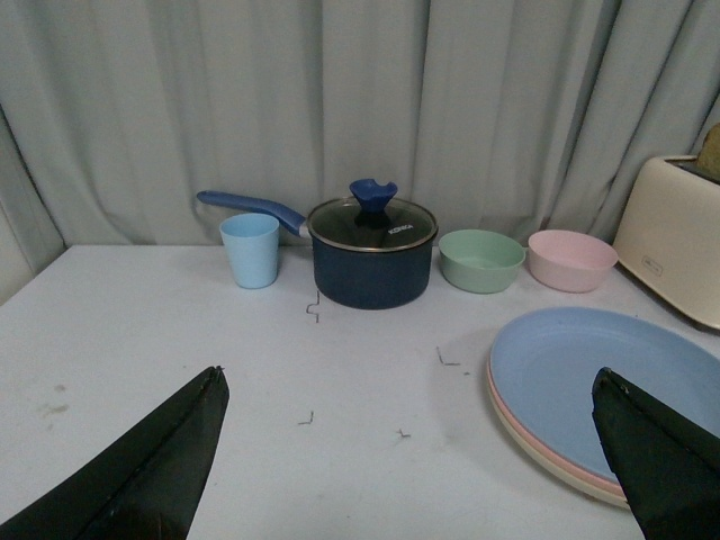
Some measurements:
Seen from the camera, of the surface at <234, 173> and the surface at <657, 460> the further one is the surface at <234, 173>.
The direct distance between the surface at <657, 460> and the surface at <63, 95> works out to 27 inches.
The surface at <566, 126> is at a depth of 23 inches.
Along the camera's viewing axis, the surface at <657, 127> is 23 inches out.
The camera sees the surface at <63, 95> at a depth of 22 inches.
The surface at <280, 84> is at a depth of 22 inches.
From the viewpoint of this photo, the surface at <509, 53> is 21 inches away.
